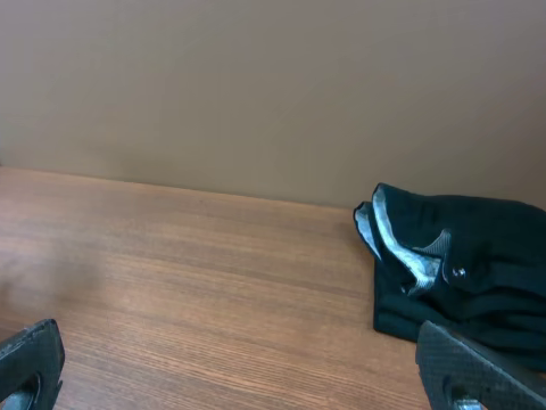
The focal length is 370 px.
Can you tell me whether the point at (124, 95) or the point at (155, 318) is closer to the camera?
A) the point at (124, 95)
B) the point at (155, 318)
B
Range to the point at (233, 229)?
A) 54.1 centimetres
B) 111.1 centimetres
A
Between the point at (477, 311) and the point at (352, 272), which is further from where the shot was taken?
A) the point at (477, 311)
B) the point at (352, 272)
B
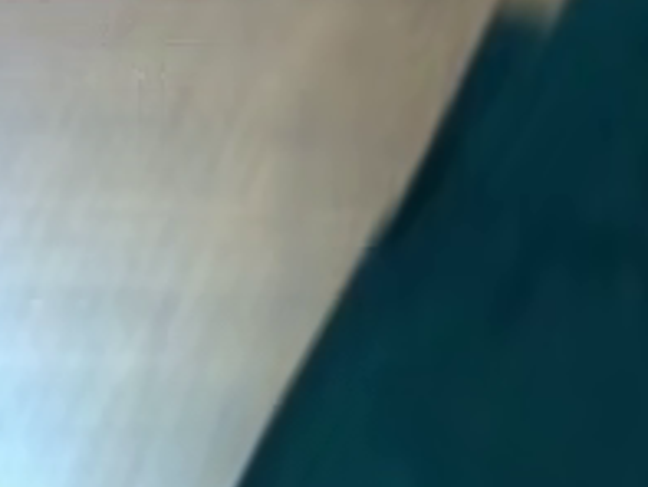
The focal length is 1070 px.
Range to the point at (524, 77)?
A) 15.7 centimetres
B) 23.2 centimetres
B
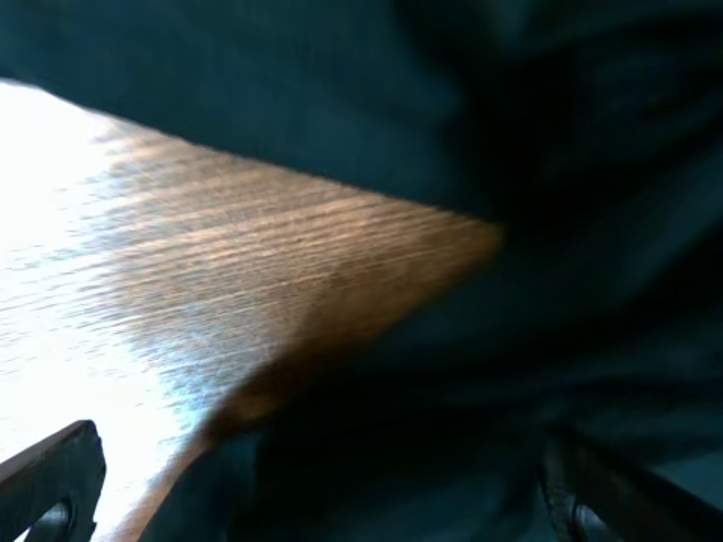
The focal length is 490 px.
Range to the point at (440, 207)?
A) 56.1 centimetres
B) 11.8 centimetres
C) 25.8 centimetres
B
